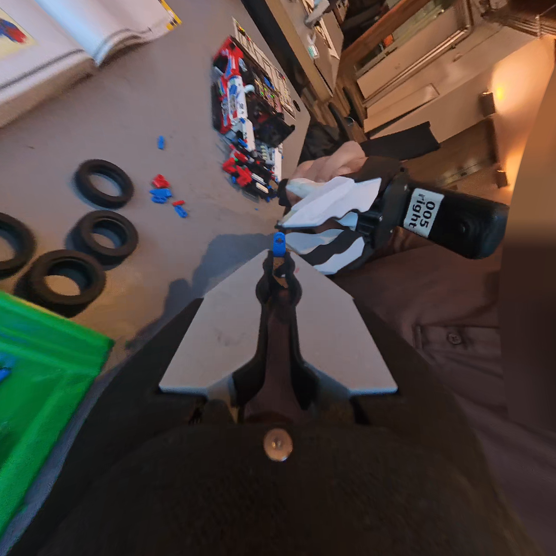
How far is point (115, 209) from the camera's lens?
0.23 meters

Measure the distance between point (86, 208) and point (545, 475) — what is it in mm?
457

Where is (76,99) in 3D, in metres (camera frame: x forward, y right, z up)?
(0.236, -0.195, 0.174)

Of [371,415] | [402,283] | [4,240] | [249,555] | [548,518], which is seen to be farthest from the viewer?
[402,283]

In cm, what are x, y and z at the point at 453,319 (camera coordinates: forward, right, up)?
(26.9, 19.8, -4.7)

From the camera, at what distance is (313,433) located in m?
0.05

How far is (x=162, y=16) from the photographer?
0.37 m

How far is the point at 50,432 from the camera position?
126mm

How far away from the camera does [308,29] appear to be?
0.77m

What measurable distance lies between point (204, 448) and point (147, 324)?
0.20m

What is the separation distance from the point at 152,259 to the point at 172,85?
273mm

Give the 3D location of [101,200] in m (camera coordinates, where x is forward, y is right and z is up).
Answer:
(0.216, -0.156, 0.069)

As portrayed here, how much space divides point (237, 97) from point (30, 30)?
253 mm

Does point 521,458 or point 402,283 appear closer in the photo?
point 521,458

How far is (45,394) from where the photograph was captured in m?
0.14

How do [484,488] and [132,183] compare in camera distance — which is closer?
[484,488]

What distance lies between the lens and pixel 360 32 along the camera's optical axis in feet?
10.25

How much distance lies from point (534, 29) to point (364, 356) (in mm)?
6941

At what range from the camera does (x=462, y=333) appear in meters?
0.26

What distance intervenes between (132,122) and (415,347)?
41.2cm

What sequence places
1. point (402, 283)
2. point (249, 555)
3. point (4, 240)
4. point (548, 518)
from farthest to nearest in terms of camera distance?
point (402, 283)
point (548, 518)
point (4, 240)
point (249, 555)

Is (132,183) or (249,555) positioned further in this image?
(132,183)

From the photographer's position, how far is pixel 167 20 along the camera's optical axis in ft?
1.23
